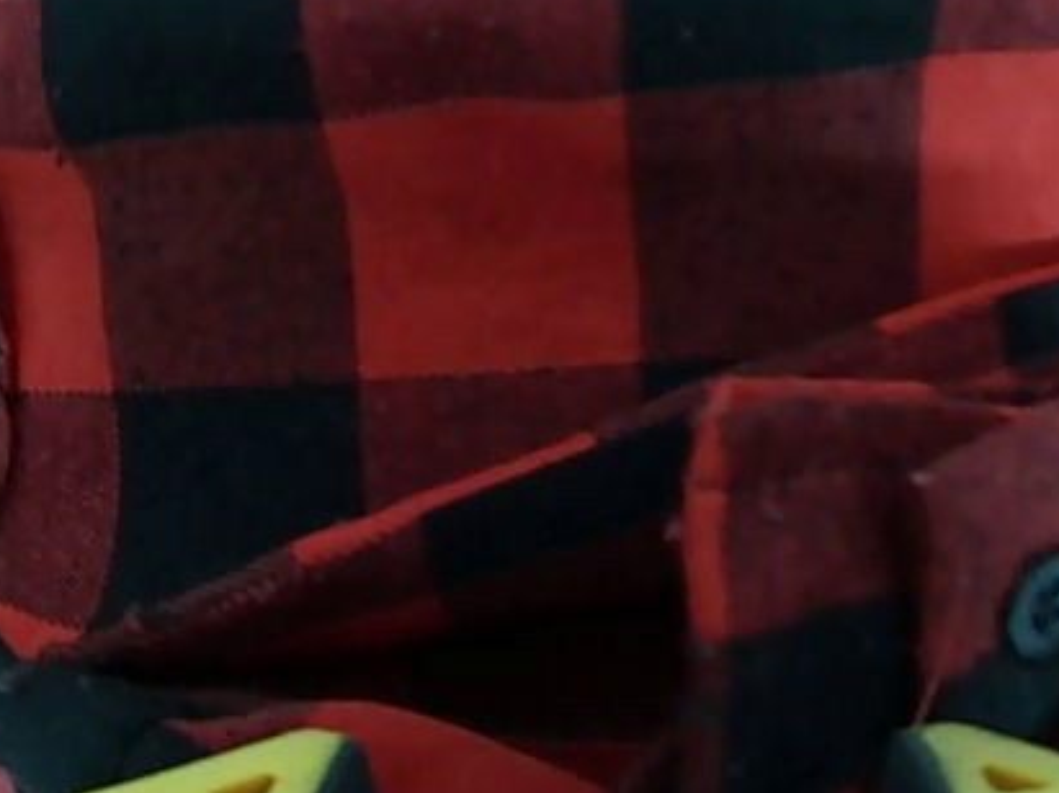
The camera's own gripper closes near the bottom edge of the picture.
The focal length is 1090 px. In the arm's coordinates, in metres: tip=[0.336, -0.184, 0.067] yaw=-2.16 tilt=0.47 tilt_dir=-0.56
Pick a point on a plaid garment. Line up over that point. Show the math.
Plaid garment: pixel (542, 323)
Spot straight below the gripper: (657, 616)
Error right in the picture: about -0.016 m
Error up in the picture: about 0.038 m
Picture right, in the arm's axes = (cos(yaw), sin(yaw)) = (cos(-2.16), sin(-2.16)) = (-0.556, -0.831)
Picture up, in the arm's axes = (-sin(yaw), cos(yaw)) = (0.831, -0.556)
Move = error right * picture right + error up * picture up = -0.016 * (-0.556, -0.831) + 0.038 * (0.831, -0.556) = (0.040, -0.008) m
New position = tip + move = (0.336, -0.184) + (0.040, -0.008) = (0.376, -0.192) m
Distance to move = sqrt(0.040^2 + (-0.008)^2) = 0.041 m
Lined up to begin with (within 0.02 m)? 0.041 >= 0.02, so no
